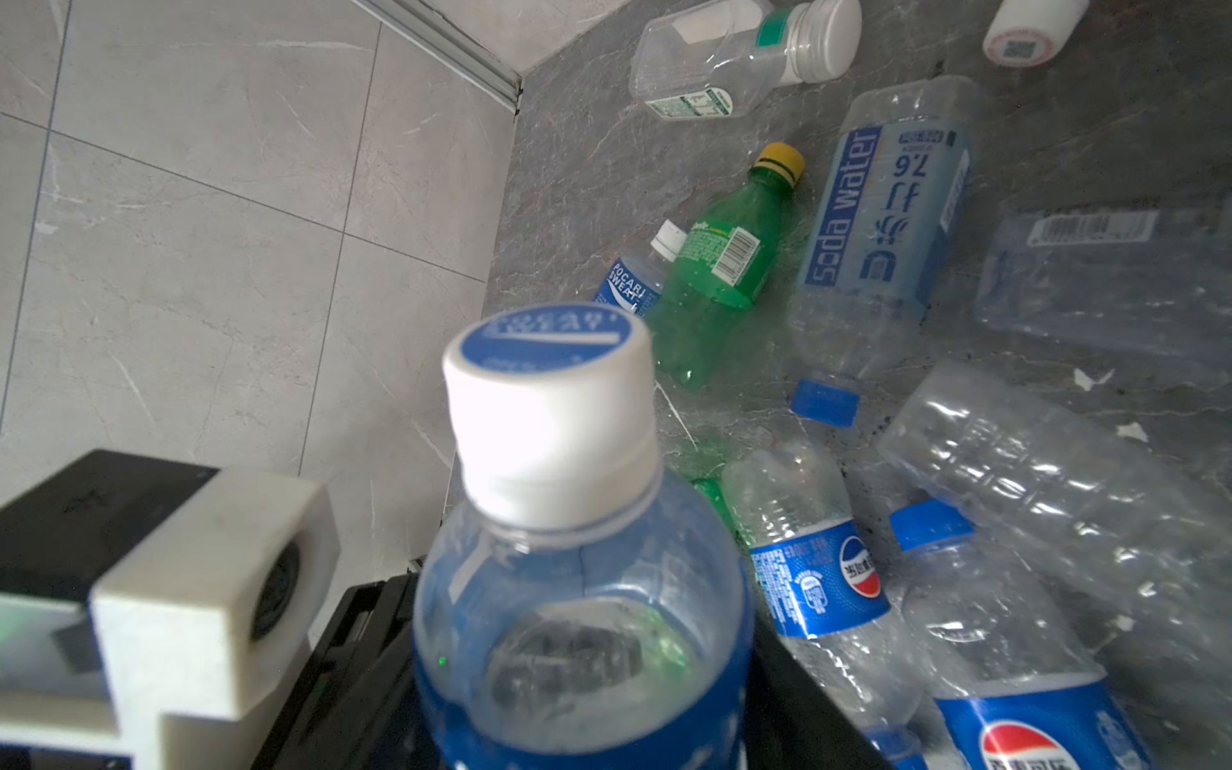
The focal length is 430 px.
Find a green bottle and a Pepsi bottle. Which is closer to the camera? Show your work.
Green bottle: pixel (720, 271), depth: about 27.2 cm
Pepsi bottle: pixel (1033, 712), depth: about 15.4 cm
Depths: 15.4 < 27.2
Answer: Pepsi bottle
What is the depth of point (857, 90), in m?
0.279
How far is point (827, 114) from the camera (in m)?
0.292
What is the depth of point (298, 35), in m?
0.517
